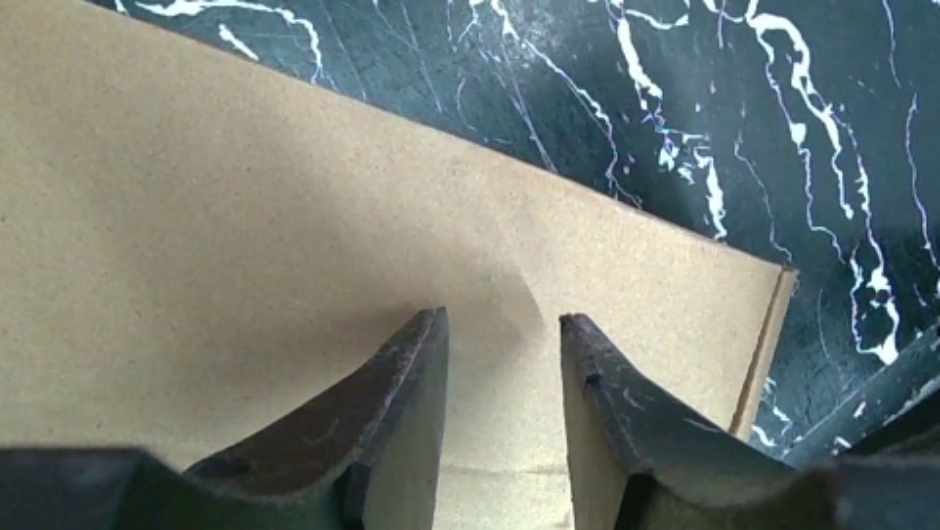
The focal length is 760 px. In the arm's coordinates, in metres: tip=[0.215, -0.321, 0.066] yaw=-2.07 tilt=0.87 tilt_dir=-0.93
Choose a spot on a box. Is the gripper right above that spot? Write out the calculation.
Box: at (149, 237)
Where the gripper would land: (489, 327)
Offset right in the image ≈ -0.062 m
Offset up in the image ≈ 0.021 m
Image right, in the arm's axes = (cos(yaw), sin(yaw)) = (cos(-2.07), sin(-2.07)) = (-0.479, -0.878)
Image up, in the arm's axes = (-sin(yaw), cos(yaw)) = (0.878, -0.479)
Move = offset right × image right + offset up × image up = -0.062 × (-0.479, -0.878) + 0.021 × (0.878, -0.479) = (0.048, 0.044) m
Goal = tip + move = (0.215, -0.321) + (0.048, 0.044) = (0.263, -0.277) m
Length of the move = √(0.048² + 0.044²) = 0.065 m
Lined up (within 0.02 m)? 0.065 ≥ 0.02, so no
